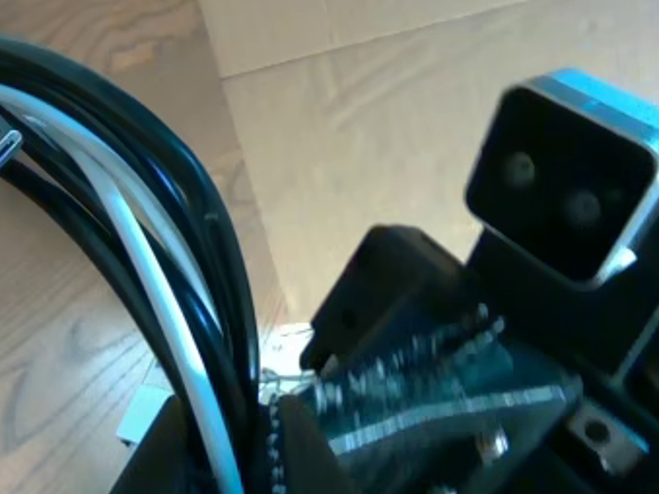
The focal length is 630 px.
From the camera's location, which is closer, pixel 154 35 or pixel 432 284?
pixel 432 284

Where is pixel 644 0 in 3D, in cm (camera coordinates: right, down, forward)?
(35.7, -28.4, 76.3)

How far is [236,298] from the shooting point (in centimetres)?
8.7

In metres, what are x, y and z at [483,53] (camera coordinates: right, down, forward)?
(0.190, -0.245, 0.817)

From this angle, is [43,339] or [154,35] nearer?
[43,339]

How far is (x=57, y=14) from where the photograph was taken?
0.535 metres

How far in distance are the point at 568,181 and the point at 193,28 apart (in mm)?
752

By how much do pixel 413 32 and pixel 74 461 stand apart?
636mm

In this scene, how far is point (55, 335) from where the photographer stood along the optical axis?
0.492 metres

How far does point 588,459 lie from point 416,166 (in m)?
0.737

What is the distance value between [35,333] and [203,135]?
402 mm

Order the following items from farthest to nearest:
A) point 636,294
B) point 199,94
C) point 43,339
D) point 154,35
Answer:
point 199,94
point 154,35
point 43,339
point 636,294

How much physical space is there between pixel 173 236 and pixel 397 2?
0.795 meters

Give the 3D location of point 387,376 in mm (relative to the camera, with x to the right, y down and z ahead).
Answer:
(13, 29, 150)

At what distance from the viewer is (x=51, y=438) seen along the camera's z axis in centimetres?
47.6

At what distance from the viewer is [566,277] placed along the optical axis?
0.556 feet

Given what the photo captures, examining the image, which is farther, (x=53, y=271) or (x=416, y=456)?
(x=53, y=271)

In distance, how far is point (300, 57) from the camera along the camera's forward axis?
2.812 ft

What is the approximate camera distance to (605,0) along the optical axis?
76.9cm

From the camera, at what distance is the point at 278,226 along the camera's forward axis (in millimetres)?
967

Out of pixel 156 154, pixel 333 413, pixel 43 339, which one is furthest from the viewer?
pixel 43 339

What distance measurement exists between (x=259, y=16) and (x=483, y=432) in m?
0.785

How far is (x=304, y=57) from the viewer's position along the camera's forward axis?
2.809ft
